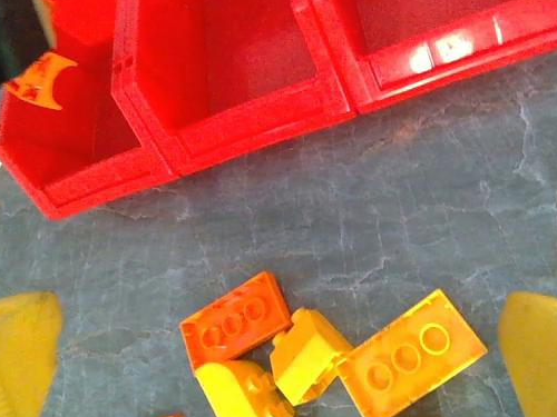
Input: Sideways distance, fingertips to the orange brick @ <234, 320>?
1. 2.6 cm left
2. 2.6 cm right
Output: 1.
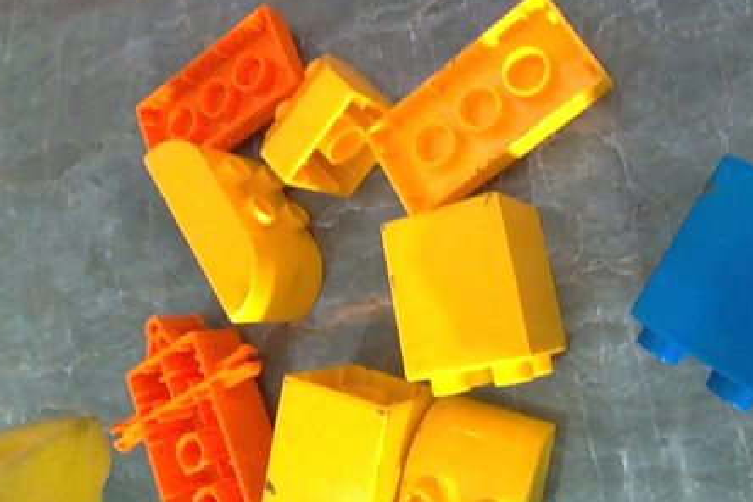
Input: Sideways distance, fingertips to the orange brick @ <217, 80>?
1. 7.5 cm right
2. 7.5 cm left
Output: 2.
